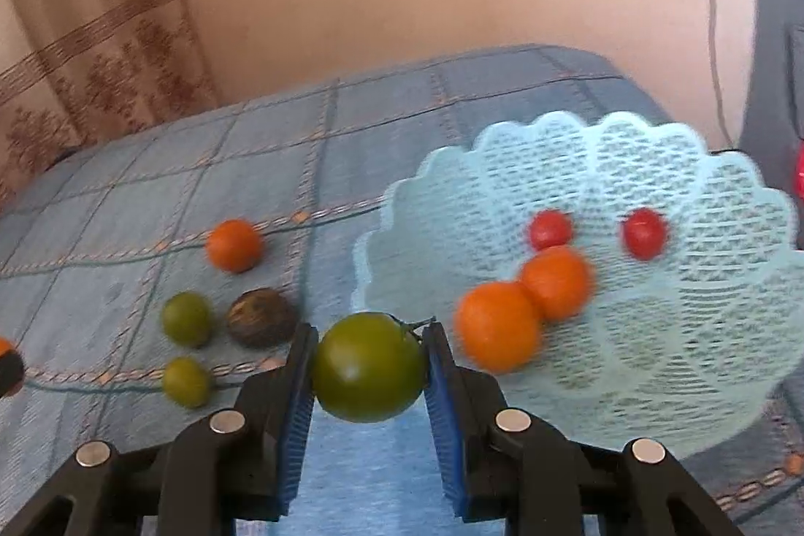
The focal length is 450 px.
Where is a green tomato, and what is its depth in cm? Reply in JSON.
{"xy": [369, 368], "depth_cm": 10.1}
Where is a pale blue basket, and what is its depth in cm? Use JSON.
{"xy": [700, 185], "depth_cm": 20.3}
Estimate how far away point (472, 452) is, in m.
0.071
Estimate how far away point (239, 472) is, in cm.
6.8
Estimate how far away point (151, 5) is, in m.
0.984
